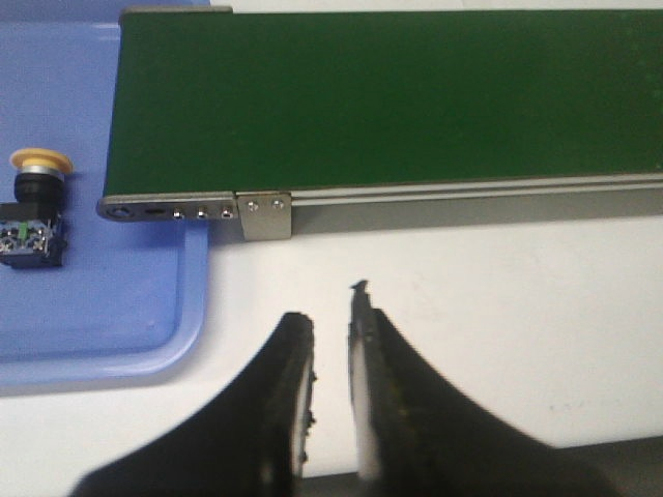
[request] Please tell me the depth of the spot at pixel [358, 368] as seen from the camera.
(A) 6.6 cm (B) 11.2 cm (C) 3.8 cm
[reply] (B)
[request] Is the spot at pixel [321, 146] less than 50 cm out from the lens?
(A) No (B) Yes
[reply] (B)
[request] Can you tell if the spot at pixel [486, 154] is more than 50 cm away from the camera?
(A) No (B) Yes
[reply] (A)
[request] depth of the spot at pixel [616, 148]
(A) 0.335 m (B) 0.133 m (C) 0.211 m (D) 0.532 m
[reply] (A)
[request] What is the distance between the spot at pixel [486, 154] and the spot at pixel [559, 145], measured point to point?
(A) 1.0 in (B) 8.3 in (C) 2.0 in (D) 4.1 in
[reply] (C)
